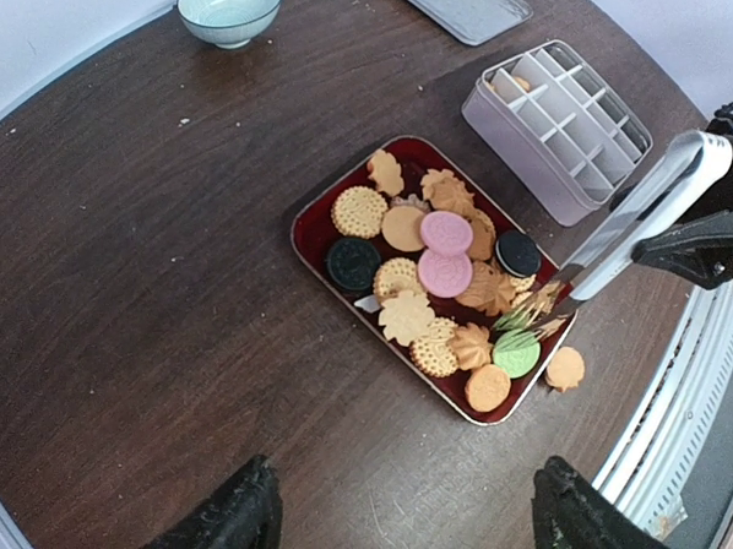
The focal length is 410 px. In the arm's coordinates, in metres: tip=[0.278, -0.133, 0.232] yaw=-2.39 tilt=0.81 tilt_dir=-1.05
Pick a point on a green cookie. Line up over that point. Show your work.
Green cookie: at (516, 352)
Going straight down, the gripper lands at: (337, 434)
Gap right in the image ≈ 0.146 m
Gap up in the image ≈ 0.067 m
Image right, in the arm's axes = (cos(yaw), sin(yaw)) = (cos(-2.39), sin(-2.39)) = (-0.731, -0.683)
Image up, in the arm's axes = (-sin(yaw), cos(yaw)) = (0.683, -0.731)
Move = gap right × image right + gap up × image up = 0.146 × (-0.731, -0.683) + 0.067 × (0.683, -0.731) = (-0.061, -0.149) m
New position = tip + move = (0.278, -0.133) + (-0.061, -0.149) = (0.217, -0.282) m
Length of the move = √((-0.061)² + (-0.149)²) = 0.161 m
Lined up already (within 0.02 m)? 0.161 ≥ 0.02, so no
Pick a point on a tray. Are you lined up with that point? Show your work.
Tray: at (314, 233)
Going straight down, the gripper lands at: (337, 434)
Gap right in the image ≈ -0.028 m
Gap up in the image ≈ 0.162 m
Image right, in the arm's axes = (cos(yaw), sin(yaw)) = (cos(-2.39), sin(-2.39)) = (-0.731, -0.683)
Image up, in the arm's axes = (-sin(yaw), cos(yaw)) = (0.683, -0.731)
Move = gap right × image right + gap up × image up = -0.028 × (-0.731, -0.683) + 0.162 × (0.683, -0.731) = (0.131, -0.099) m
New position = tip + move = (0.278, -0.133) + (0.131, -0.099) = (0.409, -0.232) m
Length of the move = √(0.131² + (-0.099)²) = 0.164 m
Lined up (within 0.02 m)? 0.164 ≥ 0.02, so no
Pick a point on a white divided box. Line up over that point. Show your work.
White divided box: at (586, 147)
Going straight down, the gripper lands at: (337, 434)
Gap right in the image ≈ 0.255 m
Gap up in the image ≈ 0.294 m
Image right, in the arm's axes = (cos(yaw), sin(yaw)) = (cos(-2.39), sin(-2.39)) = (-0.731, -0.683)
Image up, in the arm's axes = (-sin(yaw), cos(yaw)) = (0.683, -0.731)
Move = gap right × image right + gap up × image up = 0.255 × (-0.731, -0.683) + 0.294 × (0.683, -0.731) = (0.014, -0.389) m
New position = tip + move = (0.278, -0.133) + (0.014, -0.389) = (0.292, -0.522) m
Length of the move = √(0.014² + (-0.389)²) = 0.389 m
Lined up already (within 0.02 m)? 0.389 ≥ 0.02, so no
